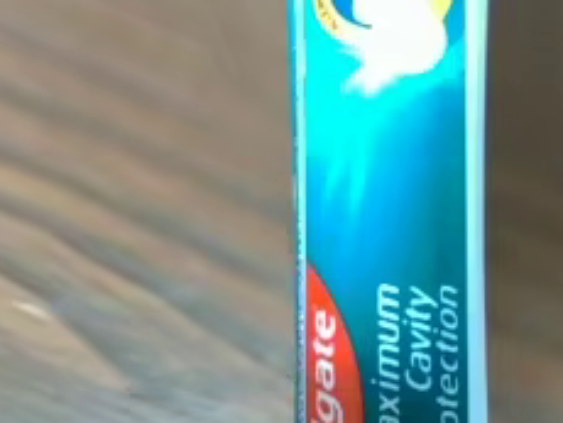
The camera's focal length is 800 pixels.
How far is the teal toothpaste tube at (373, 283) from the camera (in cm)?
7.7
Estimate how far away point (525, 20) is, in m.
0.16
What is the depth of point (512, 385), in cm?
15.8
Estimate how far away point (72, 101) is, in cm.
16.5
